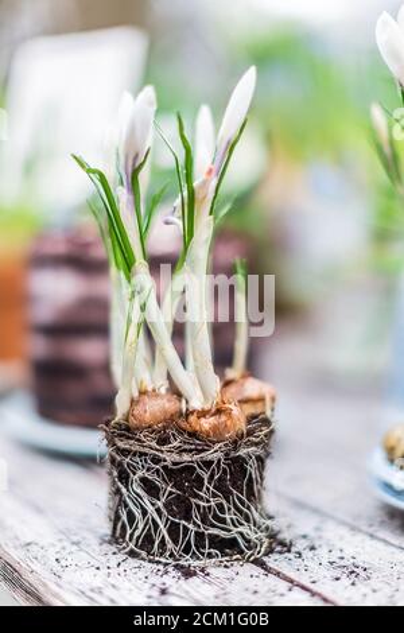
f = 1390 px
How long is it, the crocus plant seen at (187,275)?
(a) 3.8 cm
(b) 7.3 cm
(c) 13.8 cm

(c) 13.8 cm

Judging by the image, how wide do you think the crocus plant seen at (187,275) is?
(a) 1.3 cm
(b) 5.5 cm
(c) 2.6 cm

(b) 5.5 cm

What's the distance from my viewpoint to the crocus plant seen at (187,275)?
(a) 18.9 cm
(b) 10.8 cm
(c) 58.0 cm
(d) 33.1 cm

(c) 58.0 cm

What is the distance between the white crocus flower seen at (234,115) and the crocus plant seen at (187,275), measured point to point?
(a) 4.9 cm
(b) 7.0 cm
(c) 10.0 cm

(b) 7.0 cm

